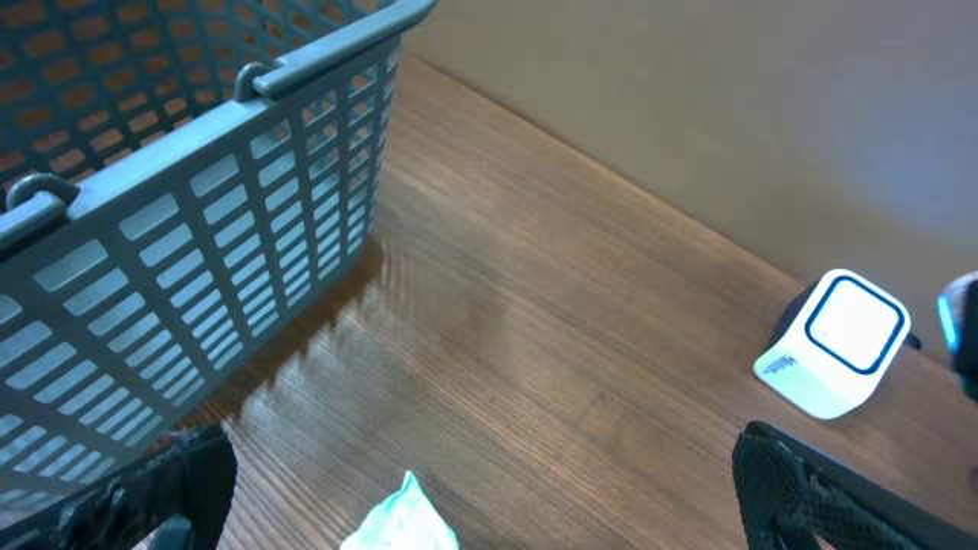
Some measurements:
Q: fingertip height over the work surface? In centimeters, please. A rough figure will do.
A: 34 cm
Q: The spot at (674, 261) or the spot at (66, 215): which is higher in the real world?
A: The spot at (66, 215)
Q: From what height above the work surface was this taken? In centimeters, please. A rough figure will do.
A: 43 cm
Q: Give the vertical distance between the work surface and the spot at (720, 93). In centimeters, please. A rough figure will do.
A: 16 cm
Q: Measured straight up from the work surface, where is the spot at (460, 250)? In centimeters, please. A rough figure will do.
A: 0 cm
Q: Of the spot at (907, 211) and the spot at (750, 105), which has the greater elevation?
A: The spot at (750, 105)
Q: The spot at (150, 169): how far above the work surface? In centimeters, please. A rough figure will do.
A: 27 cm
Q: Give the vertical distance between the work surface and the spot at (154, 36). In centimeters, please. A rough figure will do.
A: 15 cm
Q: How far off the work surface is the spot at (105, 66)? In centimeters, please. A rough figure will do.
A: 14 cm
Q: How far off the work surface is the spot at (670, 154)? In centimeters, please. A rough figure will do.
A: 6 cm
